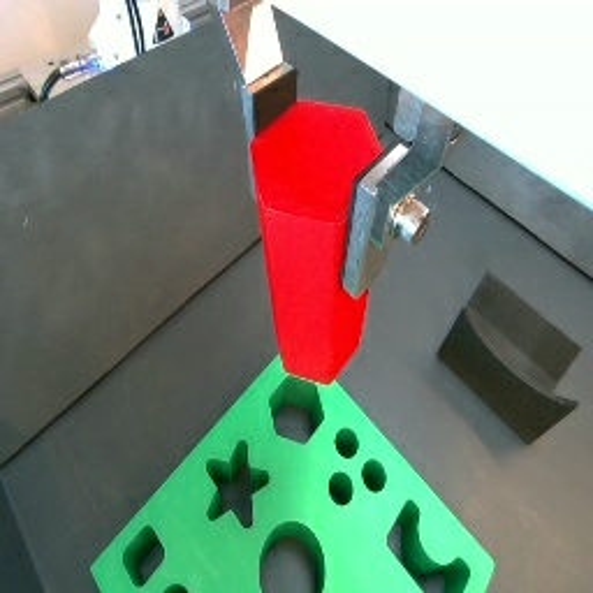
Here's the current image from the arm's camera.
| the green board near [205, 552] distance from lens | 285 millimeters |
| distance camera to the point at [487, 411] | 408 millimeters |
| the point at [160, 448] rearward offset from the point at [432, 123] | 268 millimeters |
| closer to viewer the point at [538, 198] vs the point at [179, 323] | the point at [179, 323] |
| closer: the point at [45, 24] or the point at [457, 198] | the point at [457, 198] |
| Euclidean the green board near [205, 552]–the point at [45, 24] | 920 millimeters |
